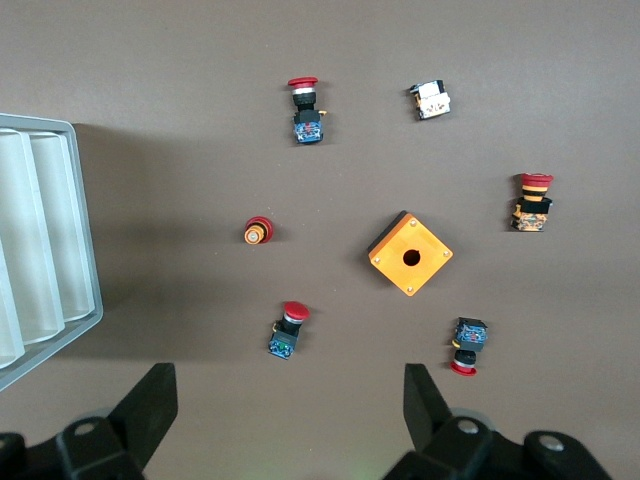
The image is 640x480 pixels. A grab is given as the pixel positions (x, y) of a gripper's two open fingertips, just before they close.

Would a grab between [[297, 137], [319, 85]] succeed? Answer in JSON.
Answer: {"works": false, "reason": "too_narrow"}

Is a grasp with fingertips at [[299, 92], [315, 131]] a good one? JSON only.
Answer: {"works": false, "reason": "too_narrow"}

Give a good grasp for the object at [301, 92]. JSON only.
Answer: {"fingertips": [[287, 114], [328, 109]]}

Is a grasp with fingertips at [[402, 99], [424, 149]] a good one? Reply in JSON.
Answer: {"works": false, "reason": "slips"}

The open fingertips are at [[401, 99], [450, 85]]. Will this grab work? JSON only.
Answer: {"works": true}

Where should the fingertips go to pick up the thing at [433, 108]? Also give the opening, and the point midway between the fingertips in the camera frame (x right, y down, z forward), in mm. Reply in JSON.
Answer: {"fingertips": [[416, 75], [439, 125]], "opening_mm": 69, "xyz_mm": [134, -183, 493]}

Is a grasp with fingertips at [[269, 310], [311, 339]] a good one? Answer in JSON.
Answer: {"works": true}

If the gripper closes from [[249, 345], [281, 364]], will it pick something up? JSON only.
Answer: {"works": false, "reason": "misses"}

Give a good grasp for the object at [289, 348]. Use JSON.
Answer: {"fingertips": [[268, 320], [305, 335]]}

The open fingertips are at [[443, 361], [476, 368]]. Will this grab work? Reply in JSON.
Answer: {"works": true}

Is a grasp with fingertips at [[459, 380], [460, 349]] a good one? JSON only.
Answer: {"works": false, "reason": "finger_hits_object"}

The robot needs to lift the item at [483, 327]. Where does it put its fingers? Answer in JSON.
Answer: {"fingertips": [[438, 347], [494, 336]]}

